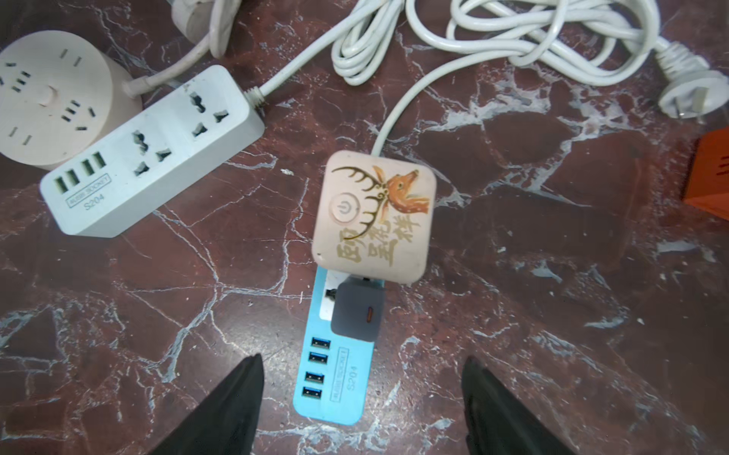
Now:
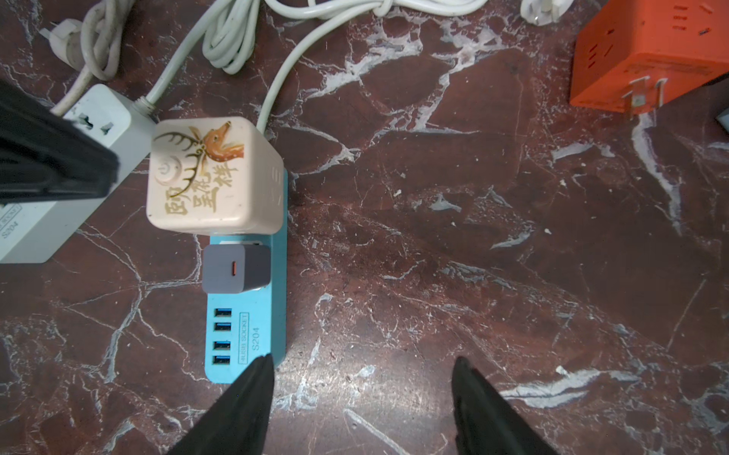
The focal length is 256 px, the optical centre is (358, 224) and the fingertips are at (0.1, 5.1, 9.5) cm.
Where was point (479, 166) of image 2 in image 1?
[585, 241]
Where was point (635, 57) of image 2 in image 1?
out of view
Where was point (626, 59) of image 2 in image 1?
out of view
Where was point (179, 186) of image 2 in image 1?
[354, 229]
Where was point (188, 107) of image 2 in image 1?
[297, 107]
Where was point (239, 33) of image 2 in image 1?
[374, 48]
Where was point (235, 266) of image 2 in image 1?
[371, 313]
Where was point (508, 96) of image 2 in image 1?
[625, 178]
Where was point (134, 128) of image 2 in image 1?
[247, 121]
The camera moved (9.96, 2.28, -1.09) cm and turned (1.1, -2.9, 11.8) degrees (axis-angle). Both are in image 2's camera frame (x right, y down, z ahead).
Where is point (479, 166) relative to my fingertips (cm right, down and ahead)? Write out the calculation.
Same point in image 1: (585, 241)
Lens distortion: small
With the camera's turn undone = (585, 241) rotated by (-1.1, 2.9, -11.8) degrees = (608, 196)
Shift in x = 608 − 479 = 129 px
Pixels from centre = 608 − 358 = 250 px
Depth = (focal length × move right − pixels from centre × move ahead) ÷ shift = (256 × 9.96 − 250 × (-1.09)) ÷ 129 = (2549.76 − (-272.5)) ÷ 129 = 2822.26 ÷ 129 = 21.9 cm
Right of the camera ≈ 10.4 cm
Down from the camera ≈ -4.6 cm
Offset = (right, down, depth) − fingertips = (10.4, -4.6, 21.9) − (0.1, 5.1, 9.5) = (10.3, -9.7, 12.4) cm
Between the fingers? no
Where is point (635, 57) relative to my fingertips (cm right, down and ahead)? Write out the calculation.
Same point in image 1: out of view, so can't triangulate
Depth ≈ 16.4 cm
Right of the camera ≈ 17.9 cm
Down from the camera ≈ -10.0 cm
Offset = (right, down, depth) − fingertips = (17.9, -10.0, 16.4) − (0.1, 5.1, 9.5) = (17.8, -15.1, 6.9) cm
Between the fingers? no
